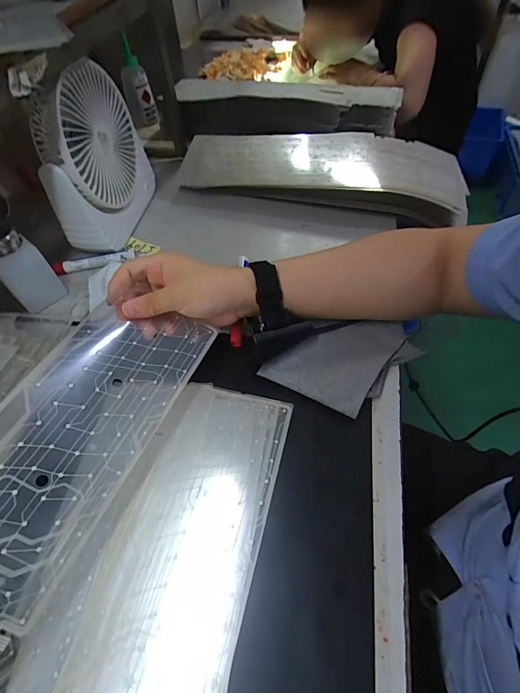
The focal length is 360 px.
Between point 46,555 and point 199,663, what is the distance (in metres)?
0.13

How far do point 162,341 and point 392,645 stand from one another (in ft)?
0.99

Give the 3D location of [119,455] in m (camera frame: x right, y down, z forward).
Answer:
(-0.118, 0.092, 0.301)

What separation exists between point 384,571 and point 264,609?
94 millimetres

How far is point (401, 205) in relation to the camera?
1.688ft

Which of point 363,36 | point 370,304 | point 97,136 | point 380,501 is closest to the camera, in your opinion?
point 380,501

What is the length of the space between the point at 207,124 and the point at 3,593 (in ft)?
2.45

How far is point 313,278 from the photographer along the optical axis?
0.37 m

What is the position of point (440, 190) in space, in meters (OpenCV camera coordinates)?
(0.259, -0.225, 0.515)

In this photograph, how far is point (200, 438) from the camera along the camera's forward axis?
34.4 centimetres

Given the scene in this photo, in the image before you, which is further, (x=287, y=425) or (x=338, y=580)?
(x=287, y=425)

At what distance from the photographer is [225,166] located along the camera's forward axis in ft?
1.87

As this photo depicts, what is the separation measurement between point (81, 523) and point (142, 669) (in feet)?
0.35

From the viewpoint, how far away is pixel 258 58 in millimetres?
1116

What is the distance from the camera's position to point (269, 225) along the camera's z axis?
0.55 meters

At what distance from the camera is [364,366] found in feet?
1.22

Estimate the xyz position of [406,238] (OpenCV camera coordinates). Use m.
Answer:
(0.158, -0.117, 0.387)

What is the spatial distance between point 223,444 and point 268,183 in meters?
0.40

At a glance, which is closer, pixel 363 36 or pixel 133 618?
pixel 133 618

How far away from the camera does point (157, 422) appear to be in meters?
0.32

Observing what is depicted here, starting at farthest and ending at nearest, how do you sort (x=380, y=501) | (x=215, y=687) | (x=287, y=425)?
(x=287, y=425) > (x=380, y=501) > (x=215, y=687)

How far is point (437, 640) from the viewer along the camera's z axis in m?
0.39

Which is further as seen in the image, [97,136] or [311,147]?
[311,147]
